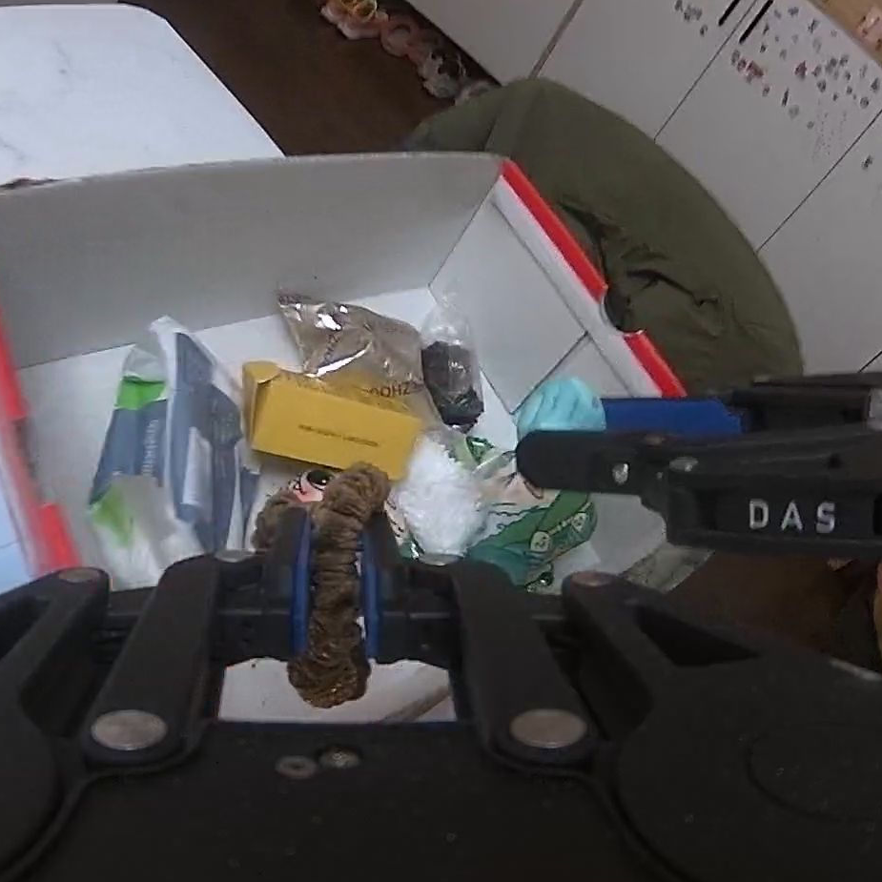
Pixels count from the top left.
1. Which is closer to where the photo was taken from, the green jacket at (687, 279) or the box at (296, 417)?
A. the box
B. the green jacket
A
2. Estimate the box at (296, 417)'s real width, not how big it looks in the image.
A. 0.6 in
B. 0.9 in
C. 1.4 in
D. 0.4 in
C
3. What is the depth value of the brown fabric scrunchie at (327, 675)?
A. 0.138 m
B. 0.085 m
A
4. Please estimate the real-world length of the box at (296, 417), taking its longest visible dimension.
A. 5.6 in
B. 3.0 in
B
